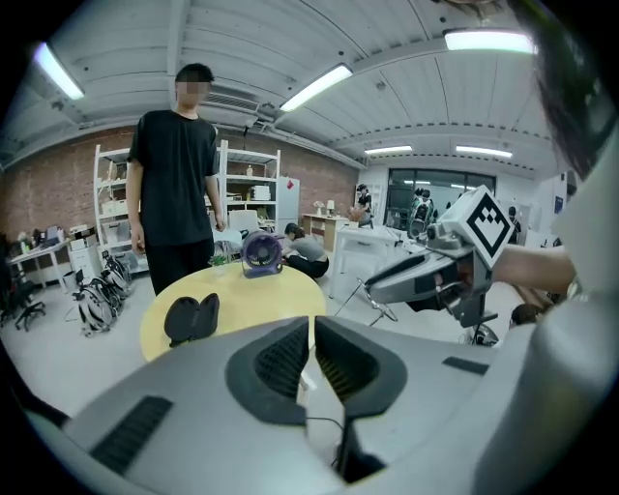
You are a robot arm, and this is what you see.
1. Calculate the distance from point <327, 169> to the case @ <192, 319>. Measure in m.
4.562
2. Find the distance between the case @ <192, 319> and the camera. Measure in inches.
11.4
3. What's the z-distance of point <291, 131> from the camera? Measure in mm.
3012
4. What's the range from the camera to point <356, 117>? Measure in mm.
2272
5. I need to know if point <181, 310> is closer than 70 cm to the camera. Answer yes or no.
Yes.
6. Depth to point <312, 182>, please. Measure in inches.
149.7
